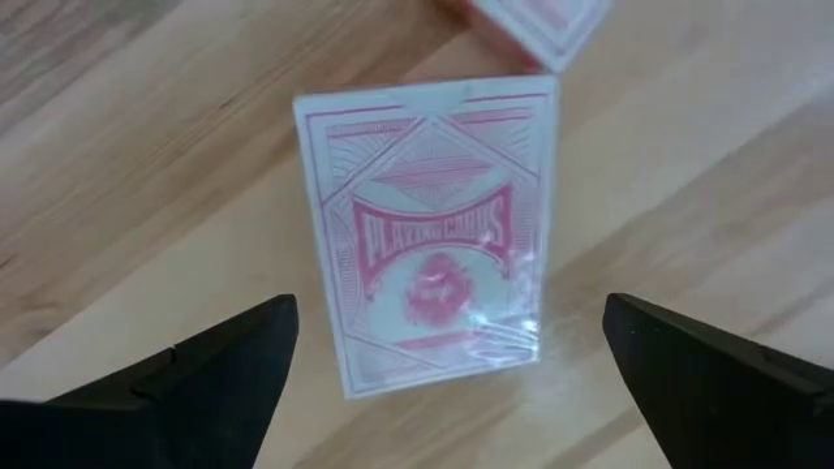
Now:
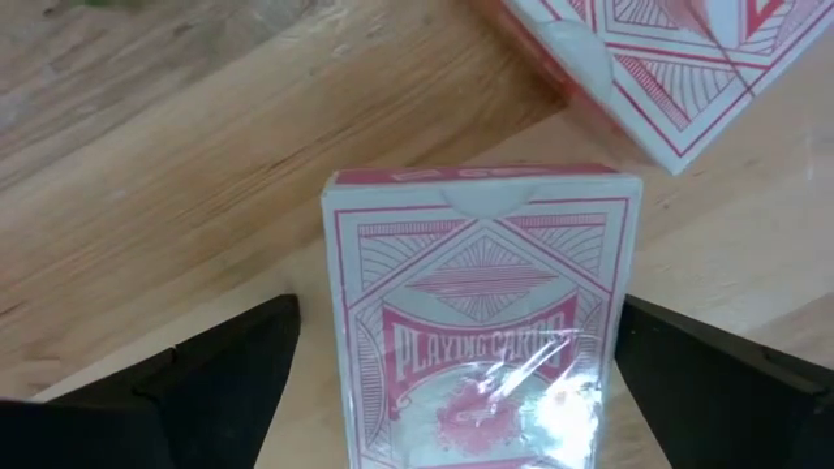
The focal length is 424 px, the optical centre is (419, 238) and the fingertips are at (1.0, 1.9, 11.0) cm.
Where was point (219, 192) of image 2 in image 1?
[176, 135]
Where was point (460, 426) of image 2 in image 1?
[425, 303]
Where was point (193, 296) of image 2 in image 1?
[172, 230]
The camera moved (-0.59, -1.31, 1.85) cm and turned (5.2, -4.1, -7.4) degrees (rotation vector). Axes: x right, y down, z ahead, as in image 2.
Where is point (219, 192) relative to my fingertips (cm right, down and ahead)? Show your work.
Match in image 1: (176, 135)
Lens distortion: small
With the camera's turn undone = (176, 135) rotated by (-5.2, 4.1, 7.4) degrees = (231, 151)
Disparity in y = 151 − 192 = -41 px
Pixels from centre = 151 − 238 = -87 px
Depth = (focal length × move down − pixels from centre × move ahead) ÷ disparity = (424 × (-1.31) − (-87) × 1.85) ÷ (-41) = (-555.44 − (-160.95)) ÷ (-41) = -394.49 ÷ (-41) = 9.6 cm
Right of the camera = (x − centre x) × depth ÷ focal length = (219 − 419) × 9.6 ÷ 424 = -4.5 cm
Down from the camera = (y − centre y) × depth ÷ focal length = (192 − 238) × 9.6 ÷ 424 = -1.0 cm
From the fingertips = (right, down, depth) − fingertips = (-4.5, -1.0, 9.6) − (1.0, 1.9, 11.0) = (-5.5, -2.9, -1.4) cm
Would closing now pinch that exact spot? no
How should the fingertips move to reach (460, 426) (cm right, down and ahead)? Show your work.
Match in image 1: (425, 303)
Lens distortion: small
With the camera's turn undone = (425, 303) rotated by (-5.2, 4.1, 7.4) degrees = (445, 345)
Disparity in y = 345 − 426 = -81 px
Pixels from centre = 345 − 238 = 107 px
Depth = (focal length × move down − pixels from centre × move ahead) ÷ disparity = (424 × (-1.31) − 107 × 1.85) ÷ (-81) = (-555.44 − 197.95) ÷ (-81) = -753.39 ÷ (-81) = 9.3 cm
Right of the camera = (x − centre x) × depth ÷ focal length = (460 − 419) × 9.3 ÷ 424 = 0.9 cm
Down from the camera = (y − centre y) × depth ÷ focal length = (426 − 238) × 9.3 ÷ 424 = 4.1 cm
From the fingertips = (right, down, depth) − fingertips = (0.9, 4.1, 9.3) − (1.0, 1.9, 11.0) = (-0.1, 2.2, -1.7) cm
Would closing now pinch that exact spot? maybe
